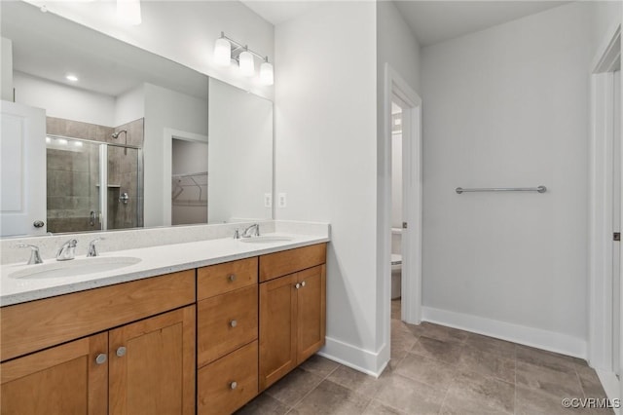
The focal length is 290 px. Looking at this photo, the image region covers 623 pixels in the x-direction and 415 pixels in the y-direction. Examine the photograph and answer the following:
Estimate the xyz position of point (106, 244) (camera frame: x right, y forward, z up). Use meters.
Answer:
(-0.99, 1.42, -0.18)

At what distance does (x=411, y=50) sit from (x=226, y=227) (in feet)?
6.78

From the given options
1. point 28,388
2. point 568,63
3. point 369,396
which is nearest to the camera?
point 28,388

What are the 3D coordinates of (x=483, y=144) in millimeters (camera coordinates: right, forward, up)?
(1416, 2428, 517)

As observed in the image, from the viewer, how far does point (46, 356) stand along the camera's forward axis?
0.84 m

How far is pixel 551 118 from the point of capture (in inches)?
85.4

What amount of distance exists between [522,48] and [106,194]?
9.81 ft

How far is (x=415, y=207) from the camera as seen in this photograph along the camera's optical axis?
2.62 metres

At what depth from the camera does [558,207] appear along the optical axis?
7.04 feet

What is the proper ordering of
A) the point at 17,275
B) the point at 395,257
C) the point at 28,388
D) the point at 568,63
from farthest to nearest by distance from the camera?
the point at 395,257
the point at 568,63
the point at 17,275
the point at 28,388

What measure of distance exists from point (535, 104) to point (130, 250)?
2884 millimetres

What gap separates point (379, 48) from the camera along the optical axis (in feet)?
6.11

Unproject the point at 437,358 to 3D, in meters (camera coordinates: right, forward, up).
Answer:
(0.87, 2.03, -1.04)

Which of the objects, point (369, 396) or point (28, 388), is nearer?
point (28, 388)

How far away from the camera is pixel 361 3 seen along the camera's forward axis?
1.89m

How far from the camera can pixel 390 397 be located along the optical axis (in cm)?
162

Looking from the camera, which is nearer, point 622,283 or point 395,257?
point 622,283

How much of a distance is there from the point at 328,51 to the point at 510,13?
1.42m

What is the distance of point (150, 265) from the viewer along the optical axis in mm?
1117

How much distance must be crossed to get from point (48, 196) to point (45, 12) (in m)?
0.80

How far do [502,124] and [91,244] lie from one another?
2.83 metres

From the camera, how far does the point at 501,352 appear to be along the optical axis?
213cm
